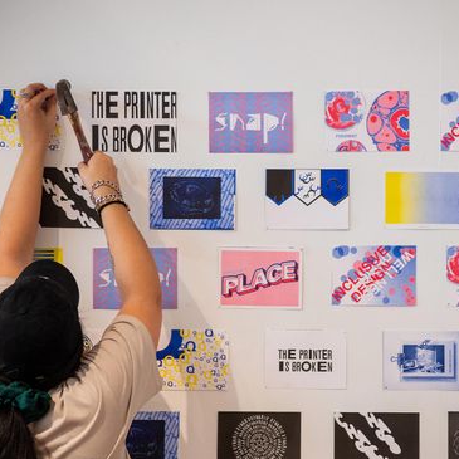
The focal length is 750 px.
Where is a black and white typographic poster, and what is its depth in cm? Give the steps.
Pixel: (133, 121)
Edges: (91, 118), (176, 122)
Apparent size = √((176 - 91)² + (122 - 118)²) = 85 px
True size ≈ 21.5 cm
Depth = focal length · true size / apparent size = 750 · 21.5 / 85 = 189.7 cm
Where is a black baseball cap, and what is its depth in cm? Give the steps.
Pixel: (37, 327)
Edges: (24, 381), (52, 260)
Apparent size = √((52 - 24)² + (381 - 260)²) = 124 px
True size ≈ 23.3 cm
Depth = focal length · true size / apparent size = 750 · 23.3 / 124 = 140.9 cm
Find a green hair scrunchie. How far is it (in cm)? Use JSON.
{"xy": [19, 399], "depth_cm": 137.6}
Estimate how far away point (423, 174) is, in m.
1.872
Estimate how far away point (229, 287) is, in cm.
188.0
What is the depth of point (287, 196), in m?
1.873
